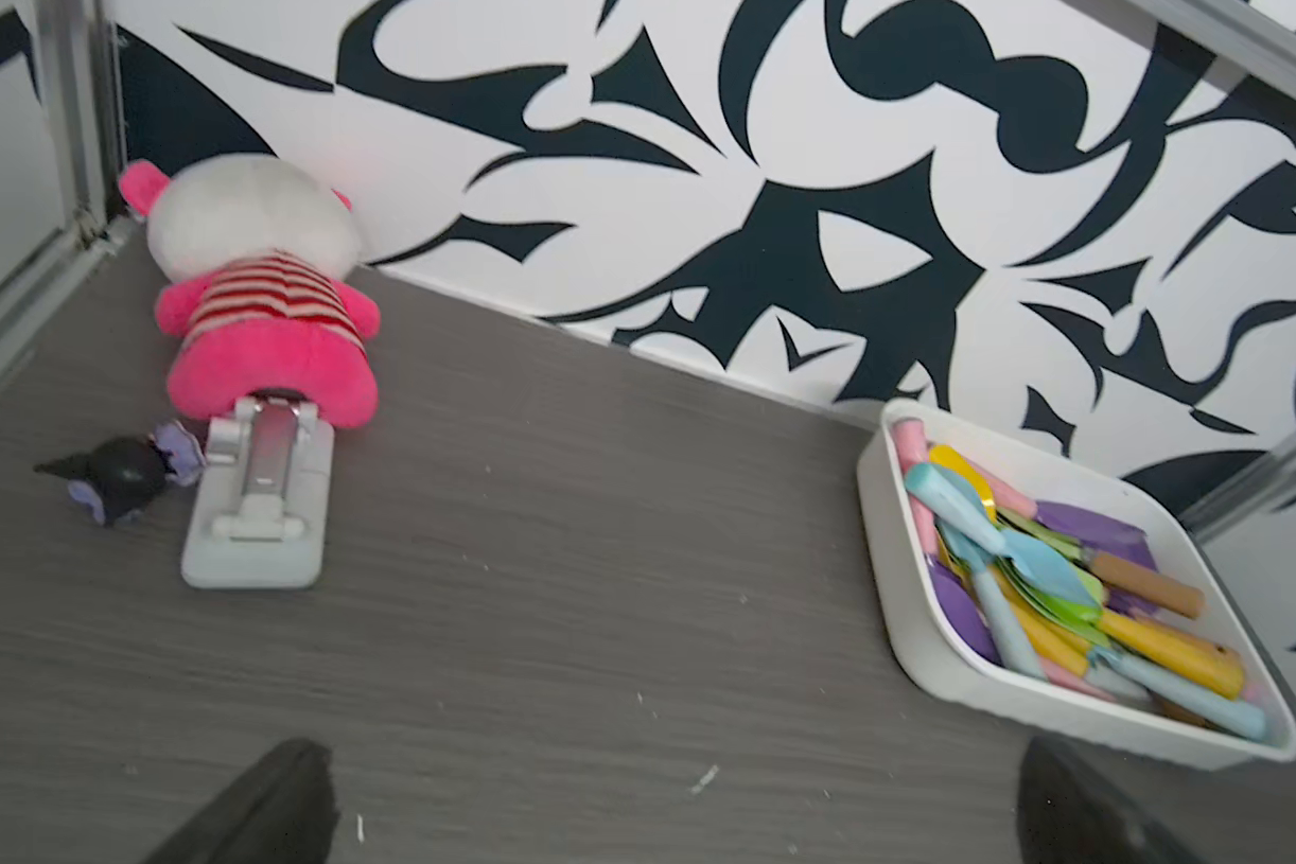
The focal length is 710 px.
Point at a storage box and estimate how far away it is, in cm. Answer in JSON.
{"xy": [937, 658], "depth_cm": 49.4}
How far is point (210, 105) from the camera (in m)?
0.52
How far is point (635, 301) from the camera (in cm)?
64.9
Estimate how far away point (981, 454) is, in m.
0.67
